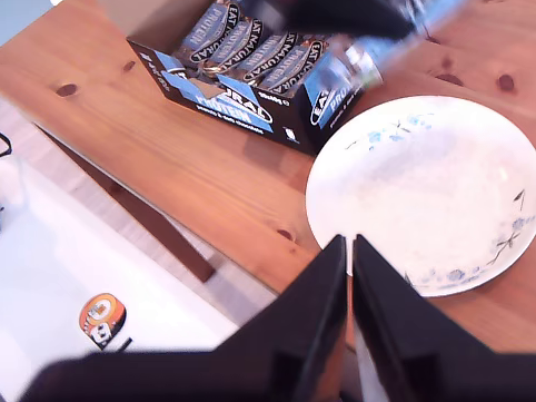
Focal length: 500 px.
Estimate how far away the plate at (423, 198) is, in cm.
42.9
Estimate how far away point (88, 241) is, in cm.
47.7
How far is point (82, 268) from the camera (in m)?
0.457
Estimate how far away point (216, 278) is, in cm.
115.4
